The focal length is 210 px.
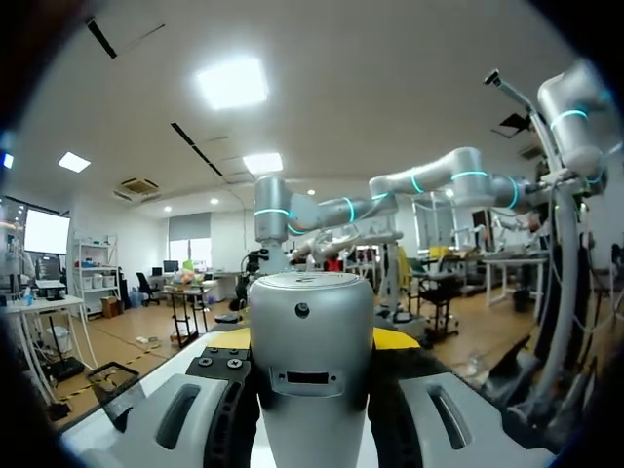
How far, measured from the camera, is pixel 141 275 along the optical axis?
11.886ft

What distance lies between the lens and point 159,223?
4.50 m

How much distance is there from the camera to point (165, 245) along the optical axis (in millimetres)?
4648

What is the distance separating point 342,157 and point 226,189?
2.43 meters

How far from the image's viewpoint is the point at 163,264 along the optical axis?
14.293 ft

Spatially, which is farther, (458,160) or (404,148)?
(404,148)

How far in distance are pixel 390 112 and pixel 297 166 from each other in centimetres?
194.2

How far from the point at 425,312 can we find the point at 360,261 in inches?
94.33

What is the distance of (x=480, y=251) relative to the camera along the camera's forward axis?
3828 mm

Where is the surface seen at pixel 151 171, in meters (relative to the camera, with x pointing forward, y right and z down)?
(2.506, -2.792, -1.187)

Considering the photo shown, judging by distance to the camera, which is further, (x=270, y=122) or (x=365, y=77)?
(x=270, y=122)

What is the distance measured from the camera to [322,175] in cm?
404.2

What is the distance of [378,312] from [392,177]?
6.183ft

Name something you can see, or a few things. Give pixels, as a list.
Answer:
- small round heads (236, 364)

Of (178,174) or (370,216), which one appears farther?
(178,174)

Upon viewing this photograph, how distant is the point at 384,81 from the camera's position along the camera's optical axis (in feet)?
5.00

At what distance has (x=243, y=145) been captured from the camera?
259.2cm

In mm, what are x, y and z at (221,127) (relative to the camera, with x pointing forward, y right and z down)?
(2051, -1161, -1395)
